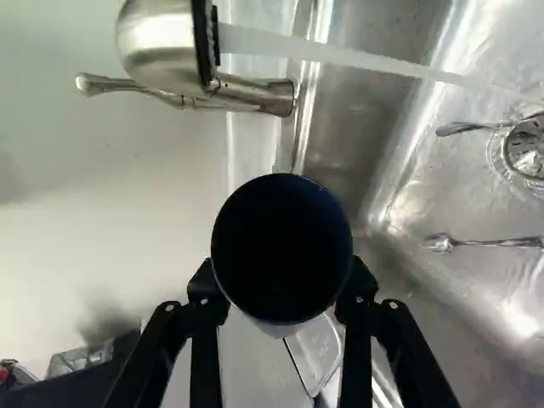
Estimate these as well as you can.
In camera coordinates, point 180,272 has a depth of 568 millimetres.
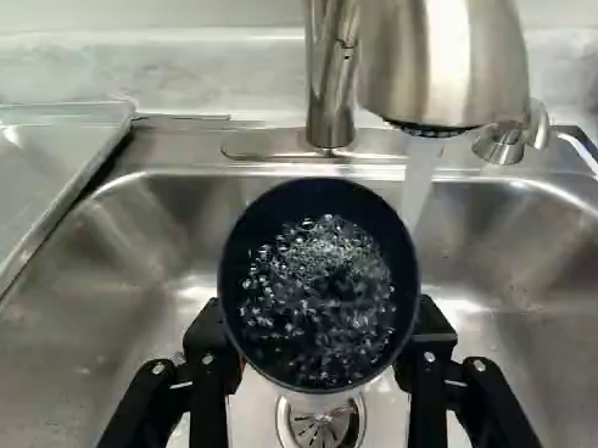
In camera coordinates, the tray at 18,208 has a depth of 321 millimetres.
